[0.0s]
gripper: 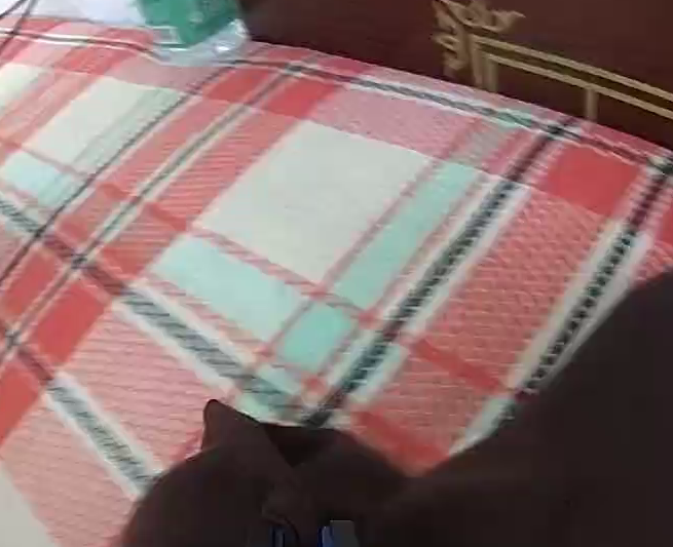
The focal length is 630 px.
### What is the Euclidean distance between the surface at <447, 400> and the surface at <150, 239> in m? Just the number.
0.159

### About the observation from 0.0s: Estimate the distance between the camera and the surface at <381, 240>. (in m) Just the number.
0.239

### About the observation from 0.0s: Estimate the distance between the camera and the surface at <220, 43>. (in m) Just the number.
0.388

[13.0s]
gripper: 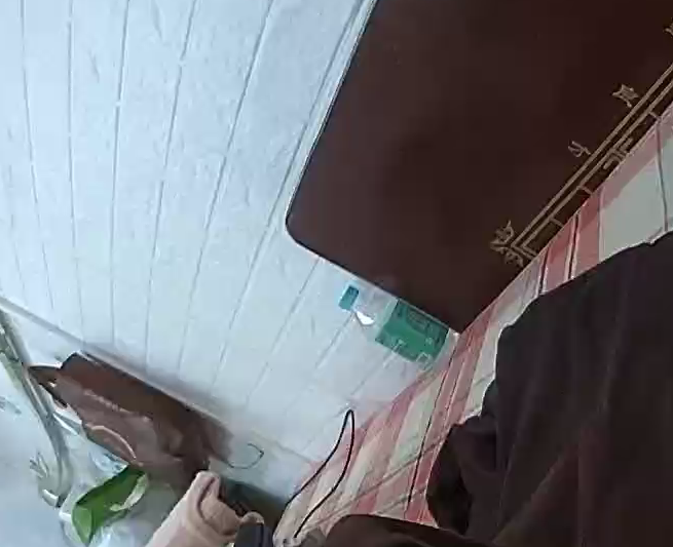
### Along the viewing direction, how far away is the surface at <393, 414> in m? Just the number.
0.893

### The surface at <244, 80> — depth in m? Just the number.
0.660

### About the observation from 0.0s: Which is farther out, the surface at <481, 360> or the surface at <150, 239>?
surface at <150, 239>

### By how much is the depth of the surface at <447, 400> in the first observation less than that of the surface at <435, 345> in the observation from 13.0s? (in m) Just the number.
0.610

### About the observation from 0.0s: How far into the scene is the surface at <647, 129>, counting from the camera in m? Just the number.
0.238

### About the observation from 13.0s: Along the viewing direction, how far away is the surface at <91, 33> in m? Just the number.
0.681

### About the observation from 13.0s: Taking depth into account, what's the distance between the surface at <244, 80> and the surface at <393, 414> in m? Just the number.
0.505

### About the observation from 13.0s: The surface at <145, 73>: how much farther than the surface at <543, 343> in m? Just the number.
0.335

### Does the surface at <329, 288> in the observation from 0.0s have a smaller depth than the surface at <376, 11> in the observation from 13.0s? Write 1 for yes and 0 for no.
1

